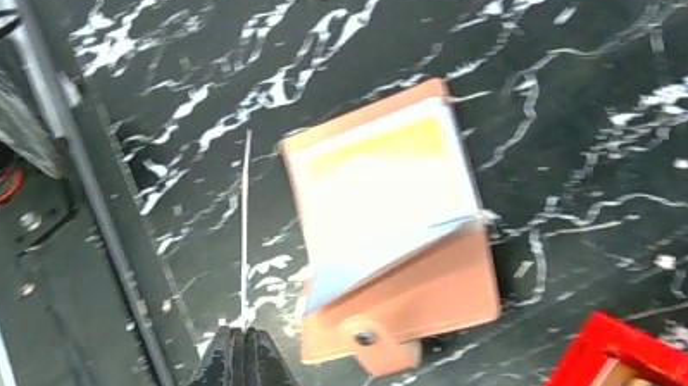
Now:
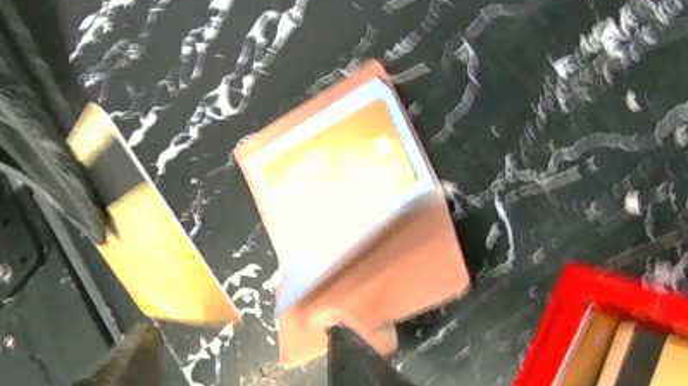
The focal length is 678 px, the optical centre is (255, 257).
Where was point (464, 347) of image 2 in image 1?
[480, 371]
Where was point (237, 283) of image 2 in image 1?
[264, 271]
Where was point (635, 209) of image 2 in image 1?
[666, 264]
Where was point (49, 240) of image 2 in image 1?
[80, 196]
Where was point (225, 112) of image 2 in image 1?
[277, 102]
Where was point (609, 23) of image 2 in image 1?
[673, 79]
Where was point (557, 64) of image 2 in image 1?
[615, 112]
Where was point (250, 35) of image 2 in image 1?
[315, 30]
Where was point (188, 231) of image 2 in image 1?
[223, 212]
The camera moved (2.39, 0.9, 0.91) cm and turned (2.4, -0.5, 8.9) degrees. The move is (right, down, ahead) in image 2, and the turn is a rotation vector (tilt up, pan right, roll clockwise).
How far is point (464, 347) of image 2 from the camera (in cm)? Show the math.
Match in image 1: (480, 371)
Lens distortion: small
Corrected for the turn = (480, 371) rotated by (-2.4, 0.5, -8.9) degrees = (505, 364)
Parallax in x = 505 - 464 = 41 px
Pixels from centre = 505 - 255 = 250 px
Depth = (focal length × move right - pixels from centre × move ahead) / parallax = (678 × 2.39 - 250 × 0.91) / 41 = (1620.42 - 227.5) / 41 = 1392.92 / 41 = 34.0 cm
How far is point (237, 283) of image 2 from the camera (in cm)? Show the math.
Match in image 1: (264, 271)
Lens distortion: small
Corrected for the turn = (264, 271) rotated by (-2.4, 0.5, -8.9) degrees = (274, 297)
Parallax in x = 274 - 237 = 37 px
Pixels from centre = 274 - 255 = 19 px
Depth = (focal length × move right - pixels from centre × move ahead) / parallax = (678 × 2.39 - 19 × 0.91) / 37 = (1620.42 - 17.29) / 37 = 1603.13 / 37 = 43.3 cm
